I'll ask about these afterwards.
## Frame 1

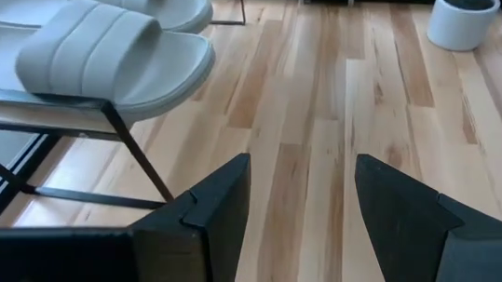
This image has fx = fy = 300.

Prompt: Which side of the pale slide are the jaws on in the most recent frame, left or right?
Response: right

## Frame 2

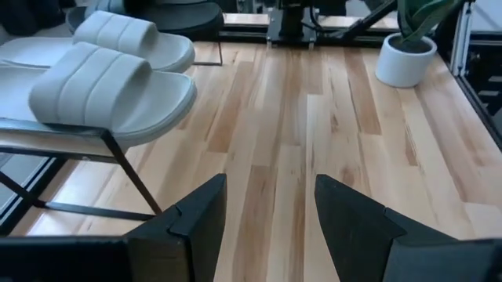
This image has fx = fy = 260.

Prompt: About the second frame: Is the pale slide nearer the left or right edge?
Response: left

